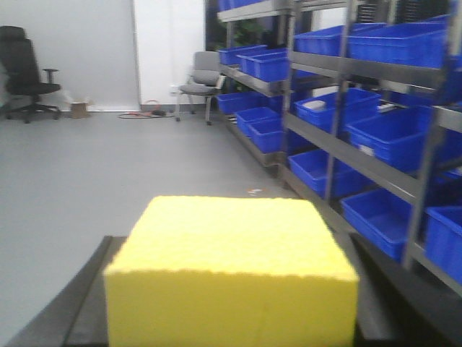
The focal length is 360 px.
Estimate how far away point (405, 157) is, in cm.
153.9
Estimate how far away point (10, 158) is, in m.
3.191
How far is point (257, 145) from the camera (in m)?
2.955
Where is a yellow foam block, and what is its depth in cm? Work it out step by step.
Location: (231, 268)
Opposite edges: (105, 271), (354, 271)
Apparent span = 354 - 105 = 249 px
True span ~ 4.9 cm
Distance from the camera = focal length * true span / apparent span = 360 * 4.9 / 249 = 7.1 cm
